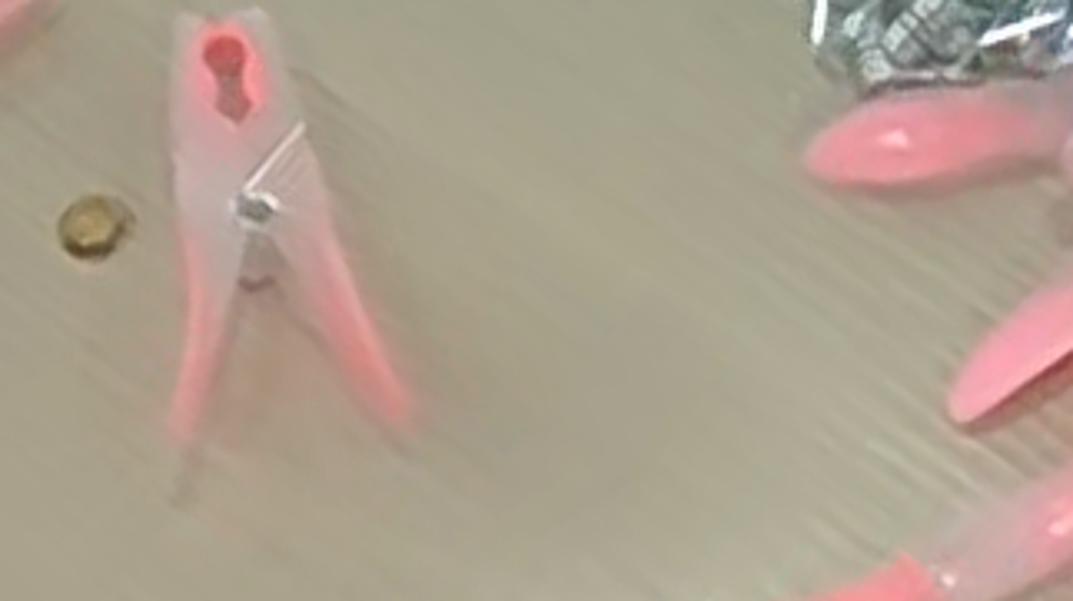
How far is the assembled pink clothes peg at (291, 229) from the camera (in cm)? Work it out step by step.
Endpoints: (181, 17), (209, 403)
Physical size ≈ 6.0 cm
Size in pixels = √((209 − 181)² + (403 − 17)²) = 387 px
Focal length ≈ 2130 px
Distance = focal length × physical size ÷ size in pixels = 2130 × 6.0 ÷ 387 = 33.0 cm
